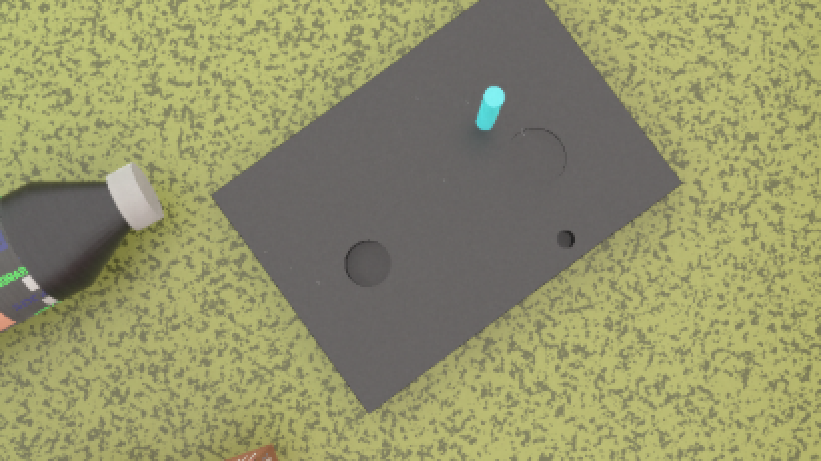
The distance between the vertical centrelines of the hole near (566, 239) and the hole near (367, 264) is 10 cm.
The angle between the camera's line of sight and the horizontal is 87°.
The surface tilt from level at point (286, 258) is 0°.
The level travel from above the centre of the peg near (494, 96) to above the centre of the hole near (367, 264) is 9 cm.
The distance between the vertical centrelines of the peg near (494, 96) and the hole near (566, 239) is 7 cm.
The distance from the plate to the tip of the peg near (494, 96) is 6 cm.
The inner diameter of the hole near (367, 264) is 2 cm.
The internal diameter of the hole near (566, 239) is 1 cm.
